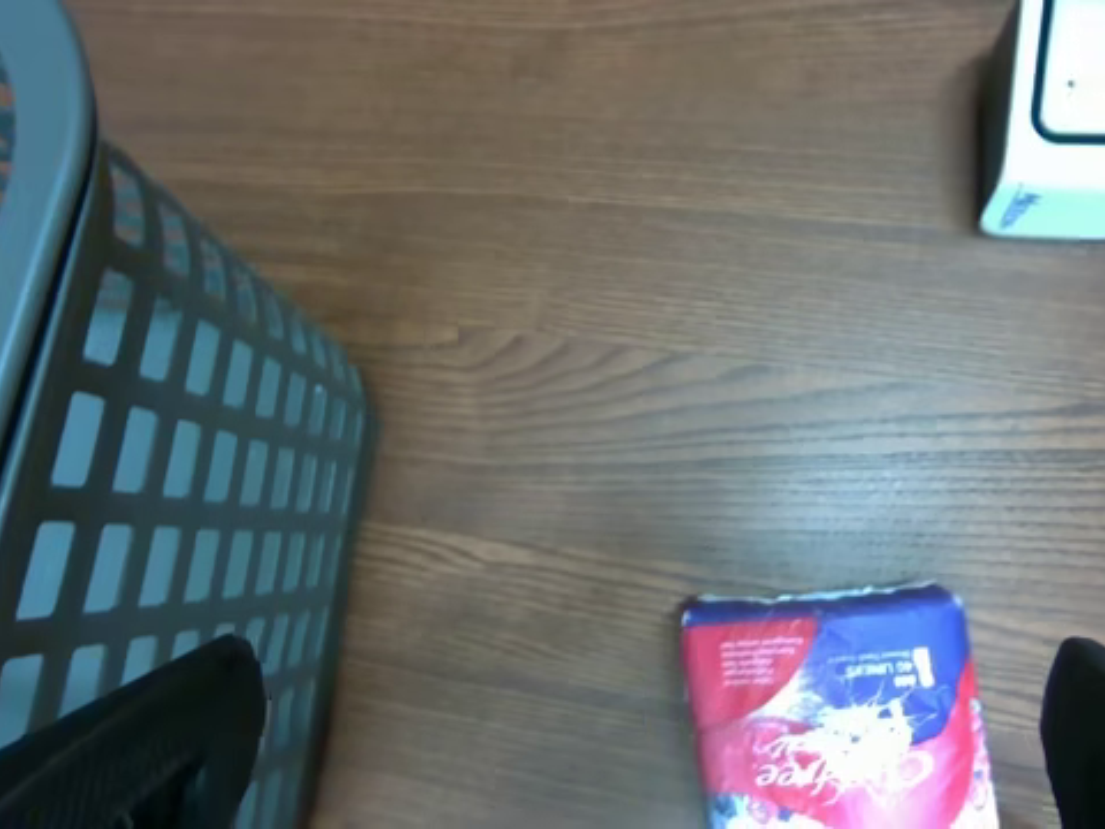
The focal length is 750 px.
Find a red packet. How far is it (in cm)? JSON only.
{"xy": [834, 701], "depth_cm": 34.2}
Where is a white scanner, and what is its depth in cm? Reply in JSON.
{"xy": [1087, 104], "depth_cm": 37.2}
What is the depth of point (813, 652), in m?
0.349
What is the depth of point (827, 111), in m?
0.461
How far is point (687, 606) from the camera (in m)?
0.413
